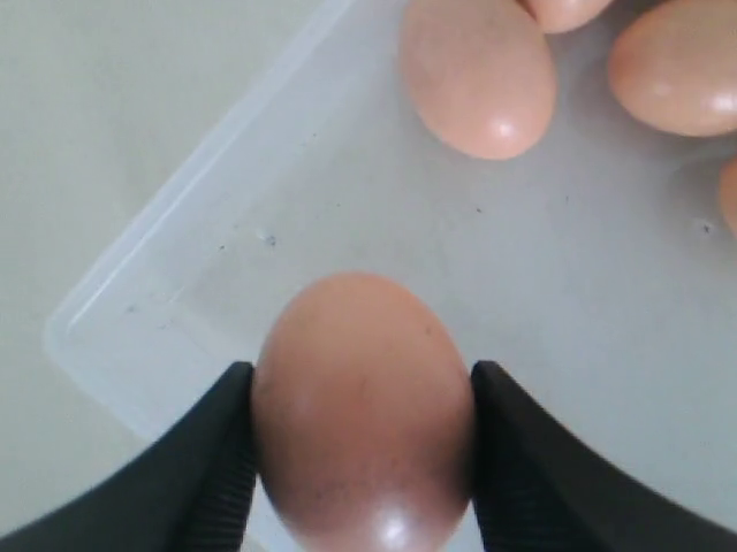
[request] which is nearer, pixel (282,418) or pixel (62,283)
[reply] pixel (282,418)
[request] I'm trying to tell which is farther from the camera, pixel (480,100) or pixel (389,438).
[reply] pixel (480,100)
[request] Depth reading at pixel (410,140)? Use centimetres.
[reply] about 20.7 cm
